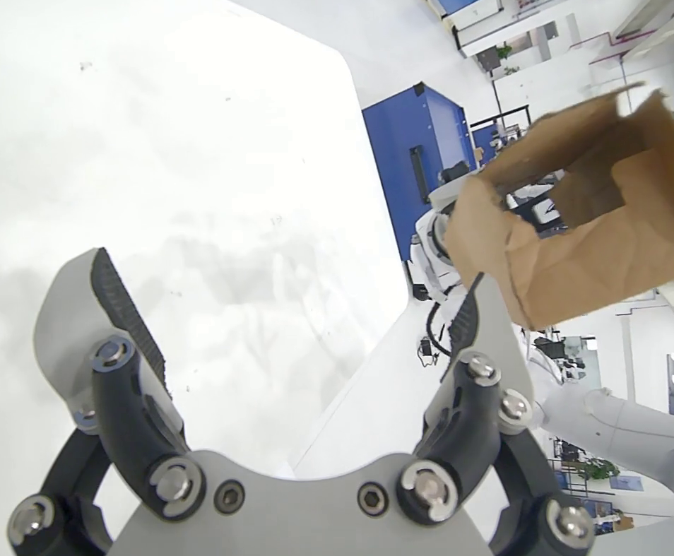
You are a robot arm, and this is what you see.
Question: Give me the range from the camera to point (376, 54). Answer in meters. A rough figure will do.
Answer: 2.93 m.

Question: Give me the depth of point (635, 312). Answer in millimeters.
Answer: 5551 mm.

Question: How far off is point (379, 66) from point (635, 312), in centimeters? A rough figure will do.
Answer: 557 cm.

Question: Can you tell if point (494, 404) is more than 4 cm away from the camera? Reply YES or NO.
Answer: YES.

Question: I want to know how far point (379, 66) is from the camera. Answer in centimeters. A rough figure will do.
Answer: 292 cm.

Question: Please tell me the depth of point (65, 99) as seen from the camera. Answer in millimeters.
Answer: 243 mm.

